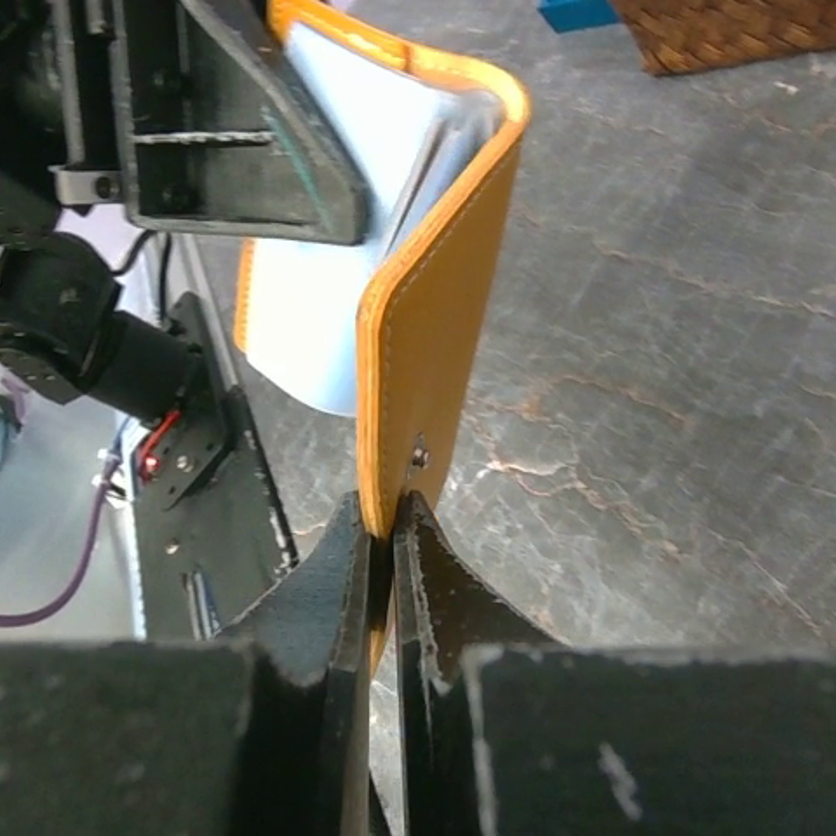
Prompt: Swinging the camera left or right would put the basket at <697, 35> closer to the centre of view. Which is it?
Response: right

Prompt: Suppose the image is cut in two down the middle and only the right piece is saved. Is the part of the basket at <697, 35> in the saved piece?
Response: yes

